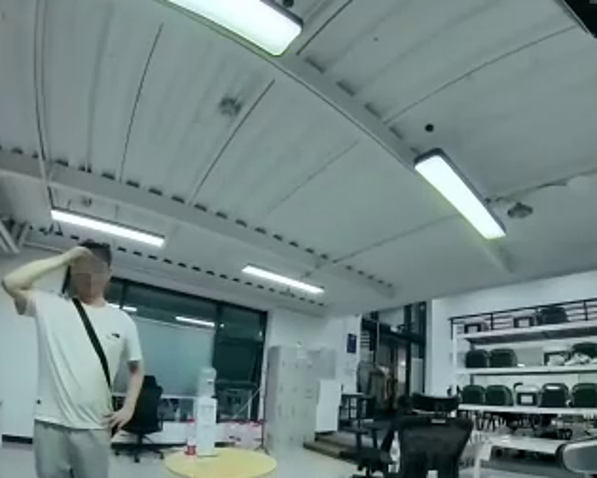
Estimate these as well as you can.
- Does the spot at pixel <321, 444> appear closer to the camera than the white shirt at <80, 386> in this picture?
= no
